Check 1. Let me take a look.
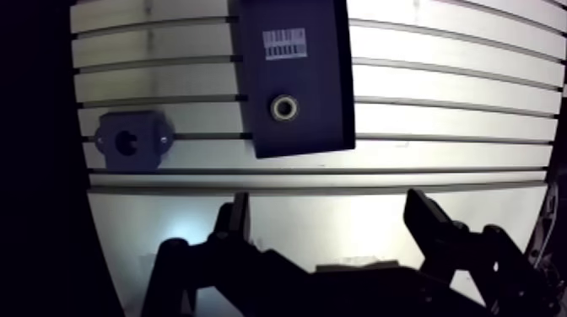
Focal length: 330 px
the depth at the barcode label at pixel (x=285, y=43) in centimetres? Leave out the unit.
37.2
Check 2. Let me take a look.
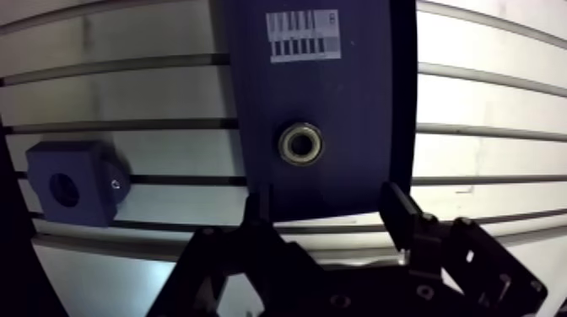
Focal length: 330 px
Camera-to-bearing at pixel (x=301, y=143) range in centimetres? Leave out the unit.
24.4
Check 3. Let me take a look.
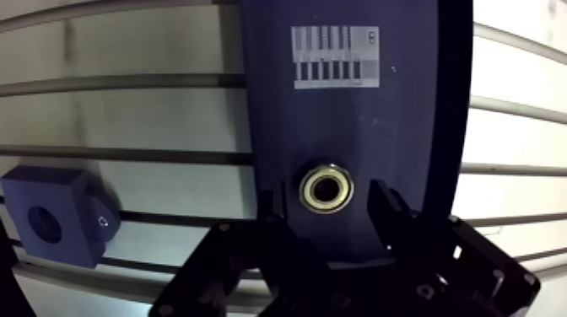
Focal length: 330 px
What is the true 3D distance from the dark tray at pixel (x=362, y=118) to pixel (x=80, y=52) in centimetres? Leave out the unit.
18.4
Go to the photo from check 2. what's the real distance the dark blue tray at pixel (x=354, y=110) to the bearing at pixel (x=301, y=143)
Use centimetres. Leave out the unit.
4.8
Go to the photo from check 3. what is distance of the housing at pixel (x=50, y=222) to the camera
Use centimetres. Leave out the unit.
20.9
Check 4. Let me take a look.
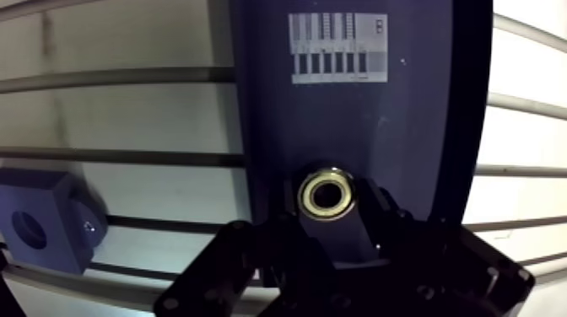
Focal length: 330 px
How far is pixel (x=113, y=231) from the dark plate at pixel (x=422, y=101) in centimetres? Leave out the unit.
22.0
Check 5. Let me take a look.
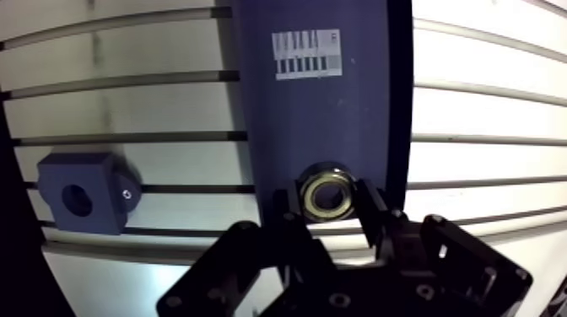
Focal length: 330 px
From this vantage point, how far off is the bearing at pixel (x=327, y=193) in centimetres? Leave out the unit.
17.9
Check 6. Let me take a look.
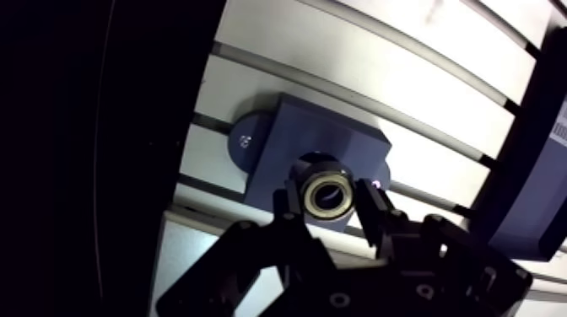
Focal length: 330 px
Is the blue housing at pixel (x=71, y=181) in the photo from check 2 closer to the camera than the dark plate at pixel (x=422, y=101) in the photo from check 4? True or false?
false
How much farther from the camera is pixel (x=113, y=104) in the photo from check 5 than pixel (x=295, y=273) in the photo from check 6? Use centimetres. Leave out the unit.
14.8
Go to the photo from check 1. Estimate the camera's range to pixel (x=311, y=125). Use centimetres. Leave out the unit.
40.8
